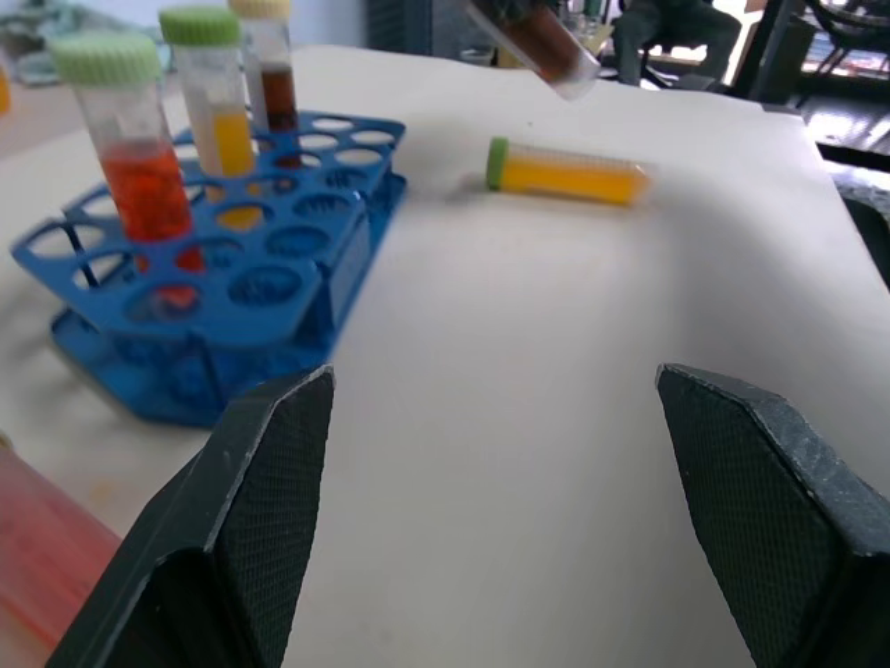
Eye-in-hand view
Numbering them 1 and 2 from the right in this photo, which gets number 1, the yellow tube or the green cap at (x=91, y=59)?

the yellow tube

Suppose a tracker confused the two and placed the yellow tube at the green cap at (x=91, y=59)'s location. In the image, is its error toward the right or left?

left

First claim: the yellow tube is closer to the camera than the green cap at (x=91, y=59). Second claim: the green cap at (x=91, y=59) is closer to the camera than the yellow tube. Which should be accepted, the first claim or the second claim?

the second claim

